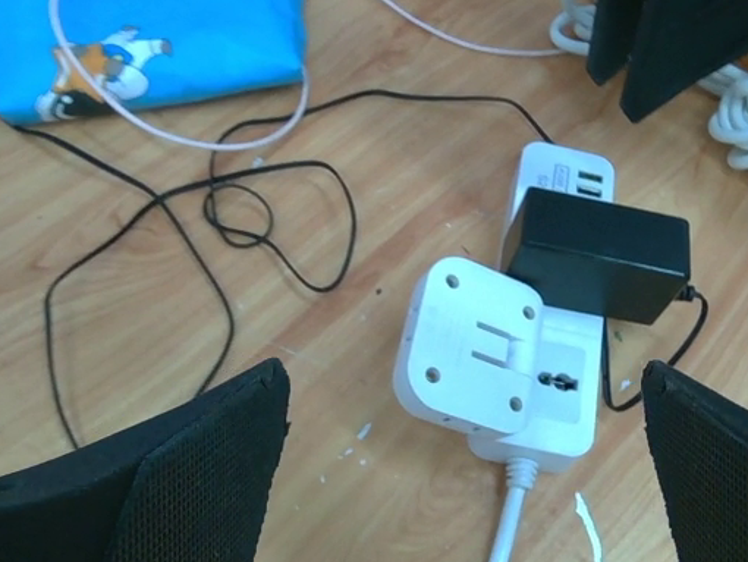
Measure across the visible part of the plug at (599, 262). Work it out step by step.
True size ≈ 4.9 cm
Edge pixels: (589, 313), (611, 203)
Apparent size = √((611 - 589)² + (313 - 203)²) = 112 px
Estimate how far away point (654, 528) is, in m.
0.277
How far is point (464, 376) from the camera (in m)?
0.237
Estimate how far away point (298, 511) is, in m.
0.259
